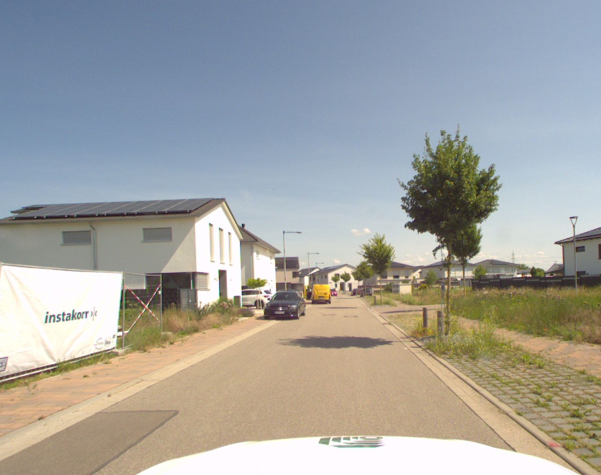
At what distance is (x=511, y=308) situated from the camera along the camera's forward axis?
43.1ft

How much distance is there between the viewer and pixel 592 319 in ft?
30.1

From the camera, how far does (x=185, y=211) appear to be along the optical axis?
2336 centimetres

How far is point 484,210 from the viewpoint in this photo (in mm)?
10155

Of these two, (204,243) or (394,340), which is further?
(204,243)

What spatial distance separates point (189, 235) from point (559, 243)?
45941 mm

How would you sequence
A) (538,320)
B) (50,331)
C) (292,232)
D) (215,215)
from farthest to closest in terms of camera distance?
(292,232) > (215,215) > (538,320) > (50,331)

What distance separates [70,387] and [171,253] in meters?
16.5

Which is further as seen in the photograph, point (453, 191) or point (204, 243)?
point (204, 243)

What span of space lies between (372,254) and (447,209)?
69.5 feet

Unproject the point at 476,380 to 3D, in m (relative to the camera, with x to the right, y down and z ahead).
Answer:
(2.80, 2.22, 5.74)

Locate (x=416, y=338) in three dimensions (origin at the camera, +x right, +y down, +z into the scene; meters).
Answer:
(3.47, 2.94, 11.13)

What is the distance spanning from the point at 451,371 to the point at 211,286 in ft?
64.4

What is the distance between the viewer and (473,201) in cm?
965

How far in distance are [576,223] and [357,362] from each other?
76.1ft

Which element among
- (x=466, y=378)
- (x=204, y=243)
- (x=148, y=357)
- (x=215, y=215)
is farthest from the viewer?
(x=215, y=215)

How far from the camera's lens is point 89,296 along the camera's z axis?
27.9ft

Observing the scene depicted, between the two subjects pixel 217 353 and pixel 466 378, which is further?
pixel 217 353

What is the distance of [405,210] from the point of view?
1102 centimetres

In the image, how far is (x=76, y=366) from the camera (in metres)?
8.07

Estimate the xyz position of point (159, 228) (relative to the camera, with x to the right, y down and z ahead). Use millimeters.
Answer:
(-7578, -403, 22851)

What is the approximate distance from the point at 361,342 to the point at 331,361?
10.1 ft

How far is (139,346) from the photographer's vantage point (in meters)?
10.3
